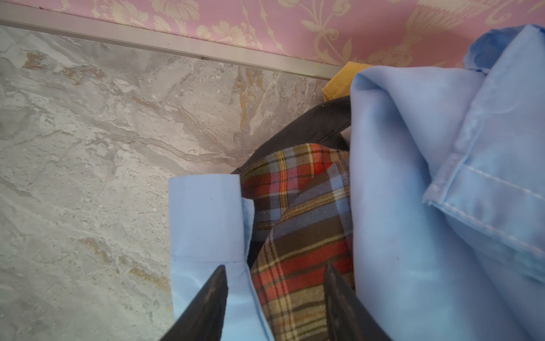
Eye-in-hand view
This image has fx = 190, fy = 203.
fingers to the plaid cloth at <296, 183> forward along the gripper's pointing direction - 0.054 m.
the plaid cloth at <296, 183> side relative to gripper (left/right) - Right.
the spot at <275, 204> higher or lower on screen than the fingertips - Higher.
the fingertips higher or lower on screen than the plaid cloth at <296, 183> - Lower.
